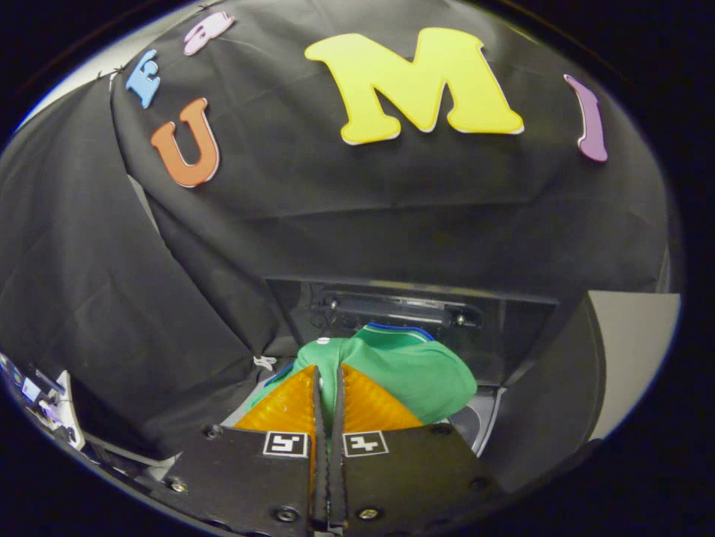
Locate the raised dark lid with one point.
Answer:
(399, 306)

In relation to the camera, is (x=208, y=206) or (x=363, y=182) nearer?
(x=363, y=182)

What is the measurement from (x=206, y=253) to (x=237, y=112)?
2.064 ft

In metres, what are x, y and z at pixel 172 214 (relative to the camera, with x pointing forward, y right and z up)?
(0.680, -0.687, 0.240)

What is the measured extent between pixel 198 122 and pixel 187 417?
57.78 inches

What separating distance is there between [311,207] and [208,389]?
1.140m

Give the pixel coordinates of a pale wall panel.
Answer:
(634, 350)

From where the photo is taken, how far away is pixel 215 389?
93.9cm

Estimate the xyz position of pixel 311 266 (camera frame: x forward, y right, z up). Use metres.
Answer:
(0.709, -0.136, 0.007)

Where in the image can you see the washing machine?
(488,421)

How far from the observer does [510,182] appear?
386mm

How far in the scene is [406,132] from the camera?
0.379m

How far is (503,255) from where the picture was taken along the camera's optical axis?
51.0 centimetres

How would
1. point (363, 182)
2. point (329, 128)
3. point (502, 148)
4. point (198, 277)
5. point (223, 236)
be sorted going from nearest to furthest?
point (502, 148), point (329, 128), point (363, 182), point (223, 236), point (198, 277)

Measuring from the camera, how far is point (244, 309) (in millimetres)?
978

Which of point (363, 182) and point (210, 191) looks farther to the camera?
point (210, 191)

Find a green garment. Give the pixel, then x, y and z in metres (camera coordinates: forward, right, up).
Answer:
[415, 368], at (0.134, 0.037, -0.071)

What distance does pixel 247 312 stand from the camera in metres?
0.989

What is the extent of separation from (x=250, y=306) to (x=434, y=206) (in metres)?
0.876

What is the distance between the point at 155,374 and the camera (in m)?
0.628

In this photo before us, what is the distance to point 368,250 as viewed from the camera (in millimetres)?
614
